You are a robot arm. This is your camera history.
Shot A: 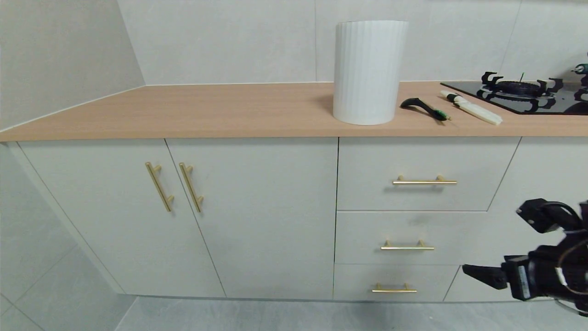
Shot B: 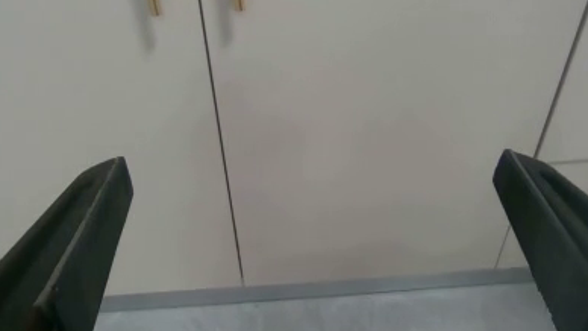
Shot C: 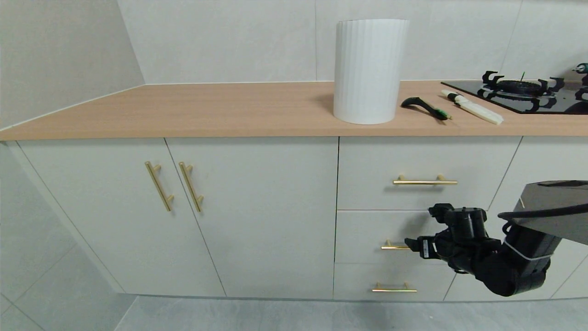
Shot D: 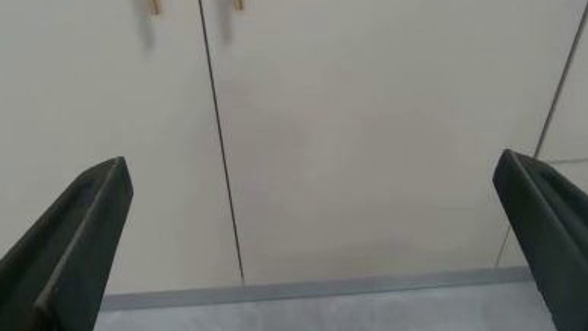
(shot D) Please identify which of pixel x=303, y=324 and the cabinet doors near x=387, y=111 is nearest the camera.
the cabinet doors near x=387, y=111

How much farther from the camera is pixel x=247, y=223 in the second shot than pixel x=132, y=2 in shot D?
196 mm

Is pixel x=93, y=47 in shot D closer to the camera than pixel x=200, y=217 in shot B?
yes

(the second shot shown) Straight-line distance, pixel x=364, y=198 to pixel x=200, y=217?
220 mm

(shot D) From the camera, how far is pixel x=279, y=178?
629 mm

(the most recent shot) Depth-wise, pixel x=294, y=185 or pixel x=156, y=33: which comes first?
pixel x=156, y=33

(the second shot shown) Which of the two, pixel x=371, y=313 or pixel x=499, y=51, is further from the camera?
pixel x=371, y=313

